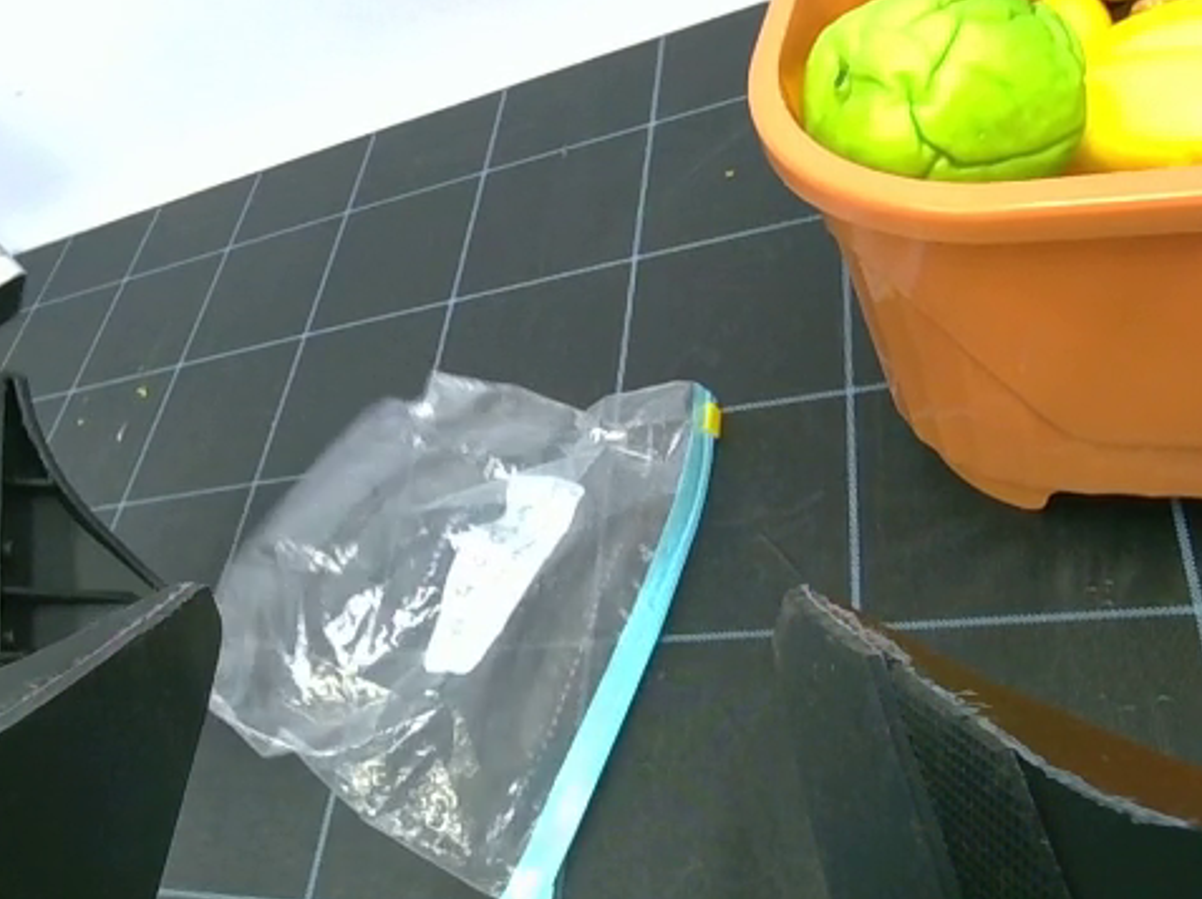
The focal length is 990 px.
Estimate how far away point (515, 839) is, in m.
0.366
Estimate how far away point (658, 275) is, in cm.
49.1
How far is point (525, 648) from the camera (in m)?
0.408
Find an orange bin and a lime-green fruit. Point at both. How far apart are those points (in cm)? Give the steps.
Orange bin: at (1087, 333), depth ≈ 24.4 cm
Lime-green fruit: at (951, 76), depth ≈ 23.6 cm
Difference in the image plane ≈ 7.1 cm
Depth difference = 24.4 - 23.6 = 0.8 cm
Total distance = sqrt(difference in the image plane^2 + depth difference^2) = sqrt(7.1^2 + 0.8^2) = 7.1 cm
